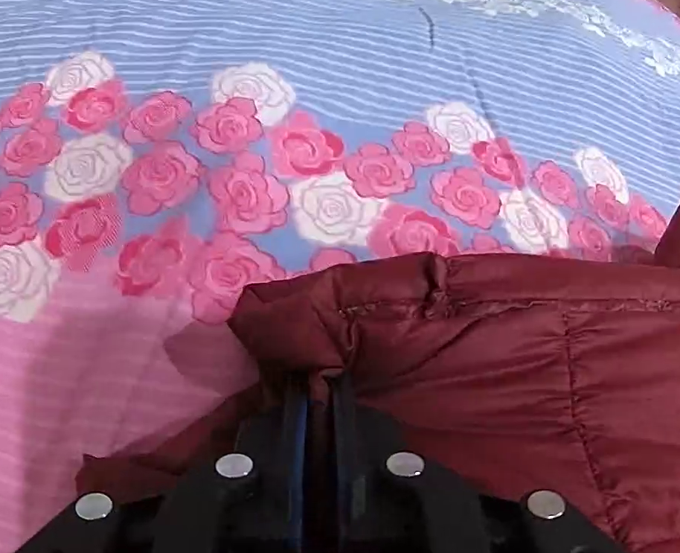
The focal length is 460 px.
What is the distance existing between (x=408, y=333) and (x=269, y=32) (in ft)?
0.575

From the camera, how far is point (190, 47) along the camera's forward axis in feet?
0.636

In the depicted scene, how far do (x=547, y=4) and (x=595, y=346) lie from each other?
0.921ft

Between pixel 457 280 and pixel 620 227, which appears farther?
pixel 620 227

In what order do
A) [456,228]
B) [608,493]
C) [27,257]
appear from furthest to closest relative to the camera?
[456,228] → [27,257] → [608,493]

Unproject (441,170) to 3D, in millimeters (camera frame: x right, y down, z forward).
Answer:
(46, -47, 198)

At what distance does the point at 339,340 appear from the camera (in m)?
0.120

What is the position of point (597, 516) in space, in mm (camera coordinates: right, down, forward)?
(73, 68, 101)

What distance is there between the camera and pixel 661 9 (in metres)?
0.330

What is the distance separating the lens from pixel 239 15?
21.3 centimetres

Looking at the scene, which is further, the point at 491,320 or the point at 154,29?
the point at 154,29

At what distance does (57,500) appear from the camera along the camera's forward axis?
92mm

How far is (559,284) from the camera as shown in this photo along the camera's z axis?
0.134 meters

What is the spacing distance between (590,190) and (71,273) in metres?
0.242

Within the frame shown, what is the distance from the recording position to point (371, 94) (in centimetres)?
20.9

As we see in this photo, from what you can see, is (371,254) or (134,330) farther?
(371,254)

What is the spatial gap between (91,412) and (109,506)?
0.053m

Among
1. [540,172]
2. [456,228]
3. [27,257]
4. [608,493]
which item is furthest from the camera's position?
[540,172]

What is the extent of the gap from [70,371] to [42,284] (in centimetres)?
3.3

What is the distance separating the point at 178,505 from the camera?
0.217 feet

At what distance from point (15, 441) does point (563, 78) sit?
0.321 meters

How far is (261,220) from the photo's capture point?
0.155 meters

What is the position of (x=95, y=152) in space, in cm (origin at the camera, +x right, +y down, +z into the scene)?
(-9.6, -4.8, 15.6)
